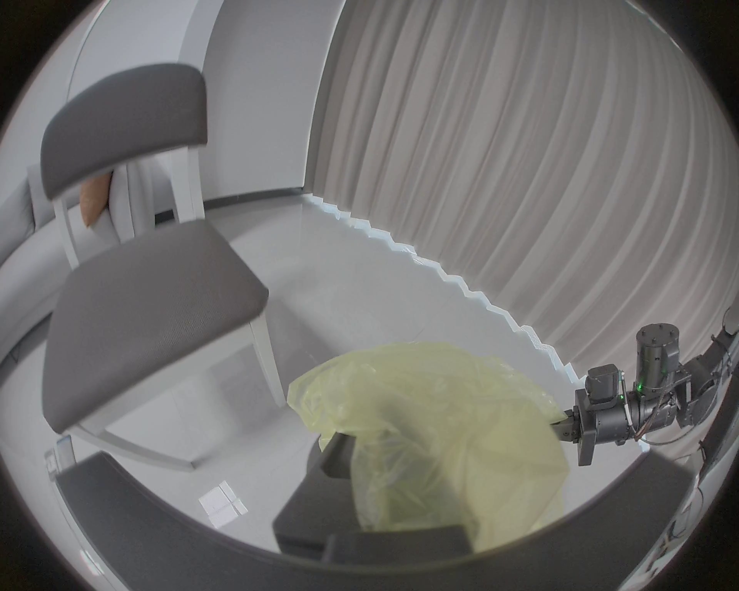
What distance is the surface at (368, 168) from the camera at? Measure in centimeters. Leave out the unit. 133.0
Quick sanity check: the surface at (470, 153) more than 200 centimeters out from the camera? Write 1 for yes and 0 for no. 0
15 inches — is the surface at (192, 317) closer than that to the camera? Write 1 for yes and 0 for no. 1
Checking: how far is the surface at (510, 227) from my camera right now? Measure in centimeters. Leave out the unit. 92.6
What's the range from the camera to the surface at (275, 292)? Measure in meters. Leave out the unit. 0.840
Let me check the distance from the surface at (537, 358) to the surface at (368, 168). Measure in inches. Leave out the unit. 67.7
